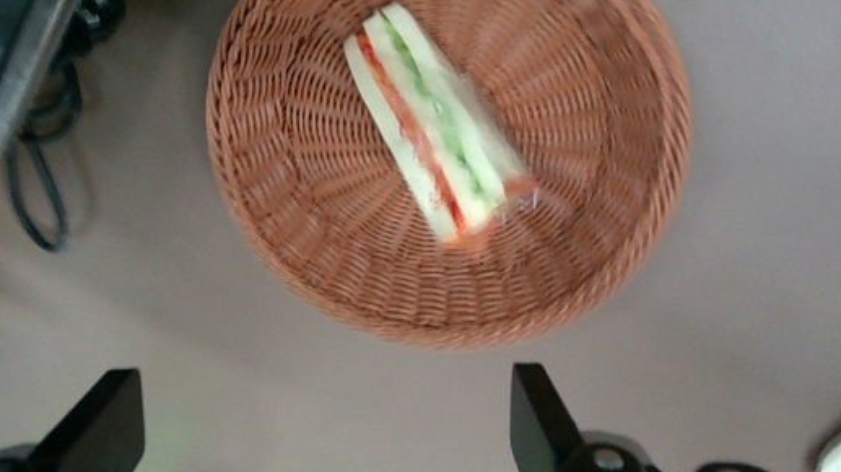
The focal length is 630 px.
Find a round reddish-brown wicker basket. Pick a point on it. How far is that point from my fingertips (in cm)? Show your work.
Where the fingertips would meet: at (367, 365), depth ≈ 16.3 cm
Round reddish-brown wicker basket: at (604, 236), depth ≈ 41.4 cm
Forward = object depth − fingertip depth = 41.4 − 16.3 = 25.1 cm
Right of the fingertips ≈ 13.7 cm
Down from the fingertips ≈ -0.4 cm
Straight-line distance = √(forward² + right² + down²) = √(25.1² + 13.7² + (-0.4)²) = 28.6 cm
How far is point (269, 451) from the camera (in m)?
0.570
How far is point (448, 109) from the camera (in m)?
0.340
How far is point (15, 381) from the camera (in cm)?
57.4
